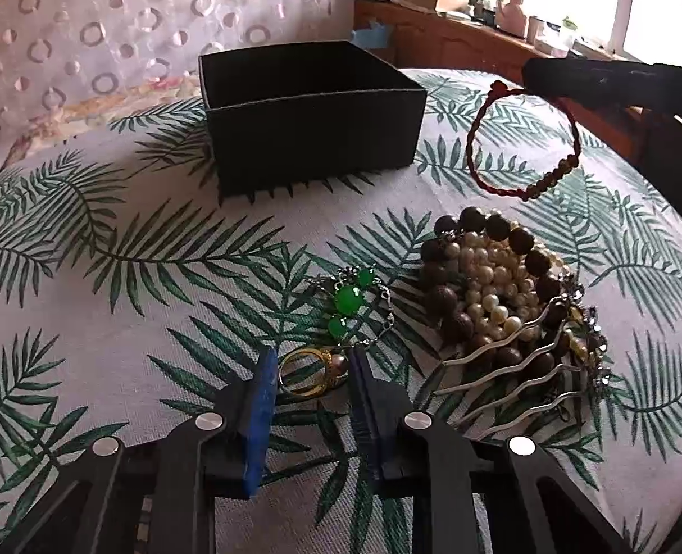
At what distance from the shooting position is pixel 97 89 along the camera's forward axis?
1.362 m

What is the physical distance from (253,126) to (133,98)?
123.8cm

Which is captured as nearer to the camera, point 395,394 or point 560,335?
point 395,394

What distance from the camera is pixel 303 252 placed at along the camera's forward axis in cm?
16.7

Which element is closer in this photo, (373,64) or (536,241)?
(536,241)

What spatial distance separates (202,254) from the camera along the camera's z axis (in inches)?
6.36

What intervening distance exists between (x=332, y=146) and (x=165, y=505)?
18.5 cm

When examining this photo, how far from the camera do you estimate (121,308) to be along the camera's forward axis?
138 millimetres

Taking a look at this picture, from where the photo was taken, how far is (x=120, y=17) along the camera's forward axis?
114.4 centimetres

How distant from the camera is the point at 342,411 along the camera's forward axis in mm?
120

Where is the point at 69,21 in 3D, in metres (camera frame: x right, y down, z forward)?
(-1.377, -1.336, 0.981)

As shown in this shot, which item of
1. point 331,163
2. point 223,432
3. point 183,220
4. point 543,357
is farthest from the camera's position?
point 331,163

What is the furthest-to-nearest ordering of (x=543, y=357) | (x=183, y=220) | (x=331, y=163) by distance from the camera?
(x=331, y=163), (x=183, y=220), (x=543, y=357)

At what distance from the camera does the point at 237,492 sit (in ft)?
0.206

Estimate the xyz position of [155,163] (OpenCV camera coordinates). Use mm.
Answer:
(-132, -81, 212)

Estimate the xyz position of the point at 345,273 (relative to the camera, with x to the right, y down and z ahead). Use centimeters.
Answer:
(0.2, -0.1, 16.0)

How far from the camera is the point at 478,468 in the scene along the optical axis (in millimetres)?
66

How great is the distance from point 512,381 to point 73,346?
0.196 meters

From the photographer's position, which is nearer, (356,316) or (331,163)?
(356,316)

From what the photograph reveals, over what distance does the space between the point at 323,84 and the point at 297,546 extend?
311mm

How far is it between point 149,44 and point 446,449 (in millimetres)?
2123

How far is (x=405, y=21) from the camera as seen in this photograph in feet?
4.822

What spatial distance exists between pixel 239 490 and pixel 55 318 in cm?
13.9
